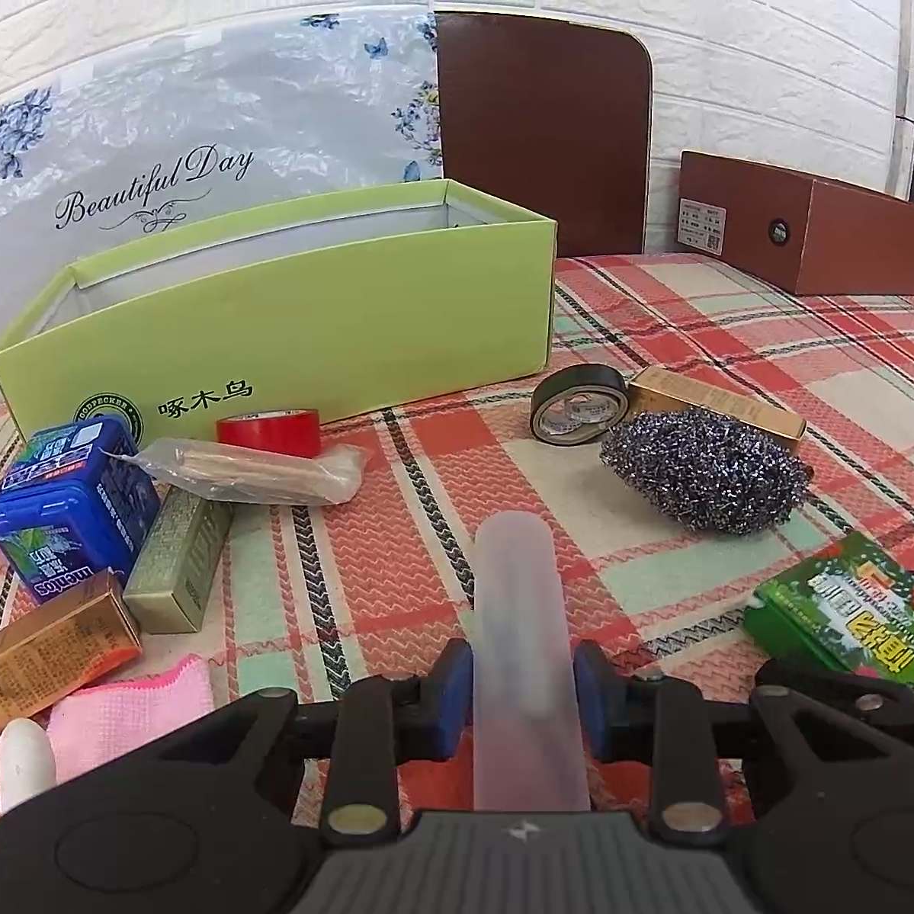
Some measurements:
How wide is the black tape roll, so I know how far to open the claw?
a. 1.7 inches
b. 3.0 inches
a
teleop here, will the steel wool scouring ball fit between the pads at 1 inch open?
a. No
b. Yes
a
